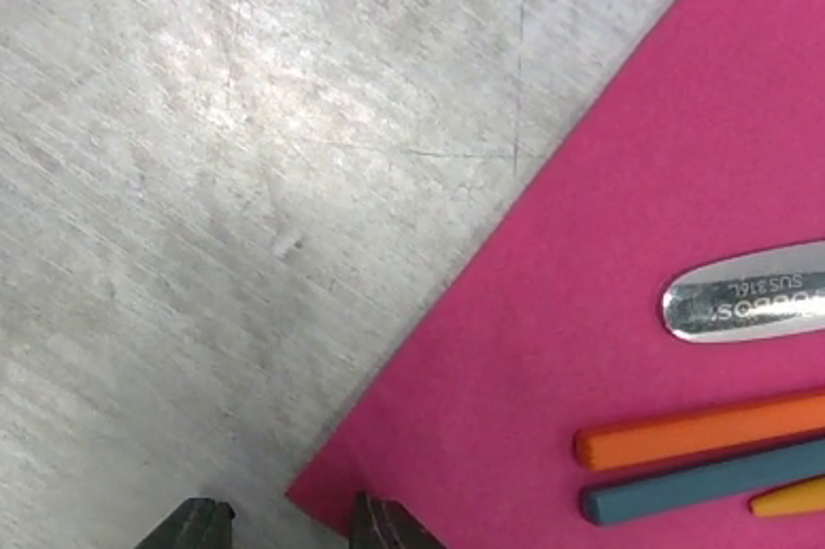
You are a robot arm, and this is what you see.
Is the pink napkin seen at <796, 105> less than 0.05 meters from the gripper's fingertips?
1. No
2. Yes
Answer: 1. No
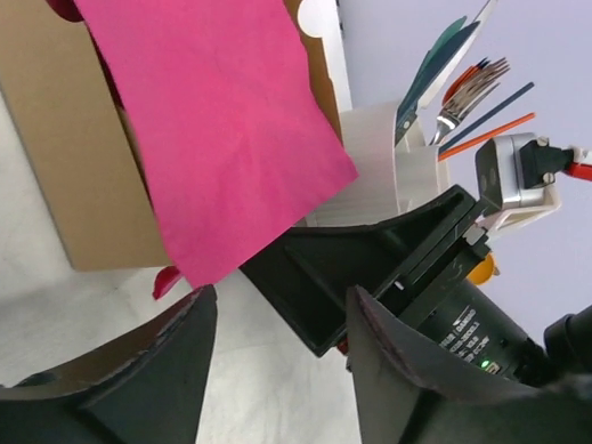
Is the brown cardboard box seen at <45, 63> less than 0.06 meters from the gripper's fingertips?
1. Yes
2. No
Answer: 2. No
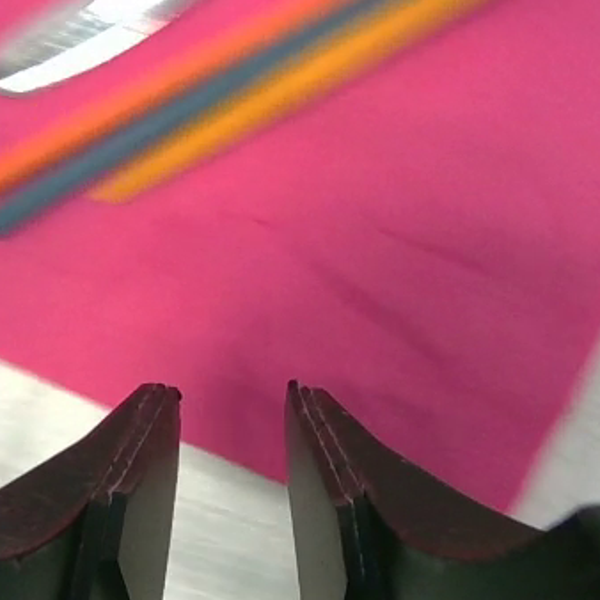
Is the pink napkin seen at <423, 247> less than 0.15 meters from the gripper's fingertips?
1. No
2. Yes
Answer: 2. Yes
